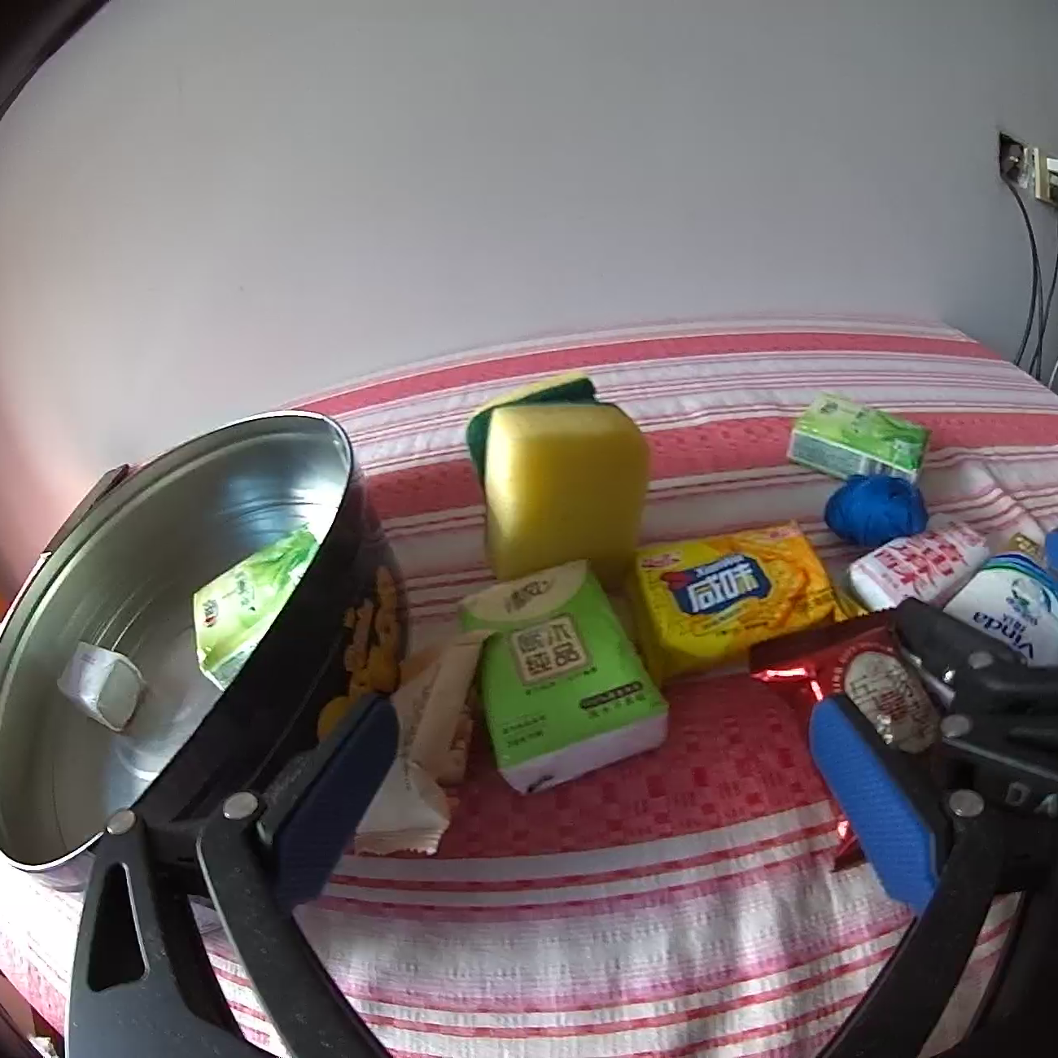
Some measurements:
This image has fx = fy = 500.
Q1. Am I right that the green tissue pack seen at (x=569, y=696) is wider than 2 cm? Answer yes or no.
A1. Yes

Q2. How far is the green tissue pack seen at (x=569, y=696) from me, looking through this camera? Report lengths in centimetres. Reply in plain English.
A2. In camera coordinates, the green tissue pack seen at (x=569, y=696) has a depth of 12.2 cm.

